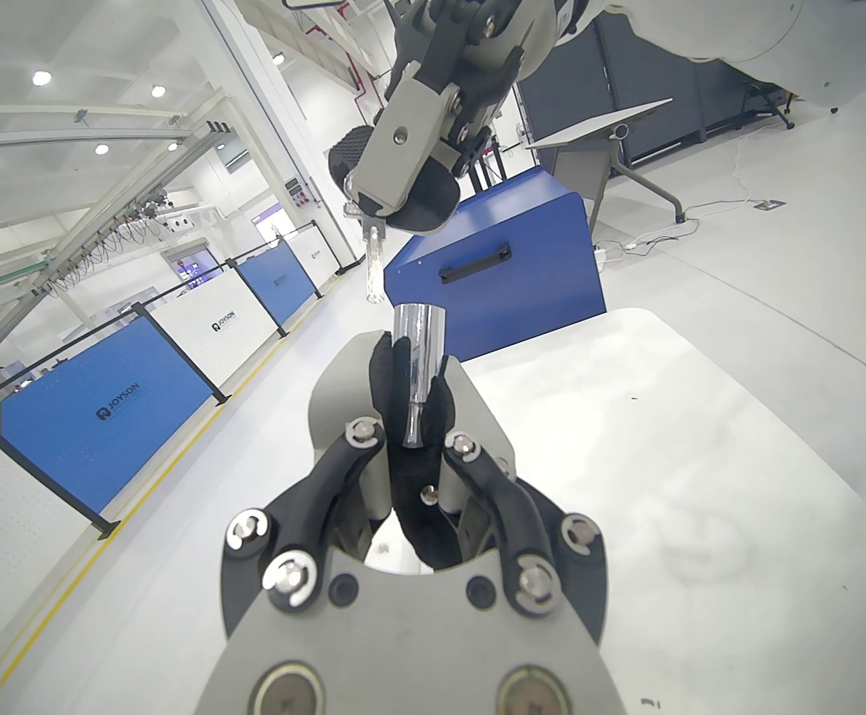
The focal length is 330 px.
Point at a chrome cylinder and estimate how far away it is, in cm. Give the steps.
Pixel: (416, 321)
Opposite edges: (418, 304), (418, 447)
Size in pixels = 447 - 304 = 143 px
Actual size ≈ 5.3 cm
Depth = focal length × actual size / size in pixels = 330 × 5.3 / 143 = 12.2 cm
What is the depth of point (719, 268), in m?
1.500
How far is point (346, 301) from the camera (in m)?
4.460
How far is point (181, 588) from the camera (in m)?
1.376
